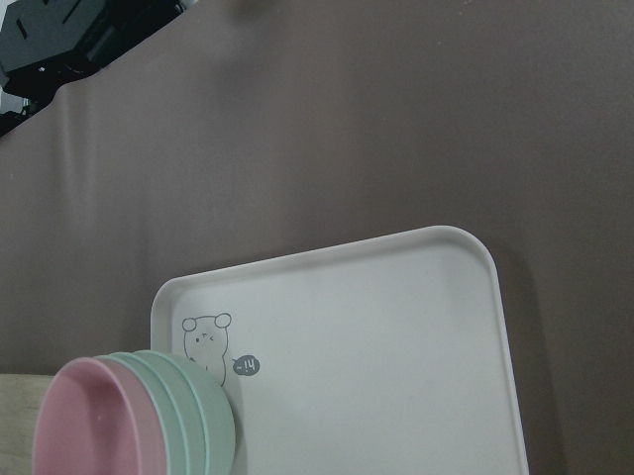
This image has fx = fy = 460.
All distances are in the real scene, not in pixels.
How far apart, point to point, are pixel column 67, row 429 and pixel column 41, row 445? Roughly is fine.

roughly 20 mm

What is the distance between the camera and pixel column 440, row 370? Roughly is fine.

roughly 282 mm

How far away does pixel column 599, row 147 sit from the point where this was shot? Roughly is fine.

roughly 253 mm

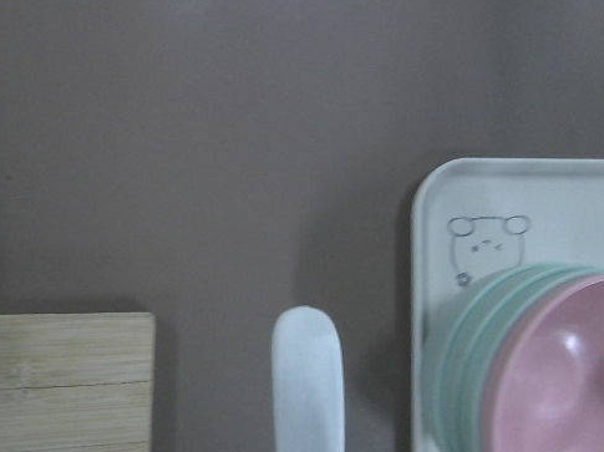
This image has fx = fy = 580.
How far apart, point to point, are pixel column 481, row 143 and pixel column 584, row 426? Roughly is fine.

roughly 176 mm

What is the distance between the camera and pixel column 598, row 310? Roughly is fine.

roughly 312 mm

How far away does pixel column 67, row 166 sit from the point where this was shot? Roughly is fine.

roughly 297 mm

